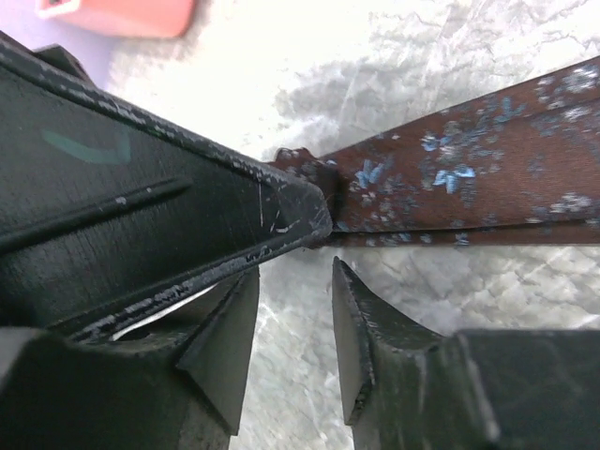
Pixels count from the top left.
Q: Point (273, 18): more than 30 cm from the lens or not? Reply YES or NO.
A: NO
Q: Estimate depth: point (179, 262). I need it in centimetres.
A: 8.3 cm
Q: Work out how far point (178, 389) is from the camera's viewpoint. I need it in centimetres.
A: 6.2 cm
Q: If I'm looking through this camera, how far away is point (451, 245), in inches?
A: 5.3 in
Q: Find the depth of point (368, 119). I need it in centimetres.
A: 17.0 cm
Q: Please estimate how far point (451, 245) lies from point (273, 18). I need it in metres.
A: 0.185 m
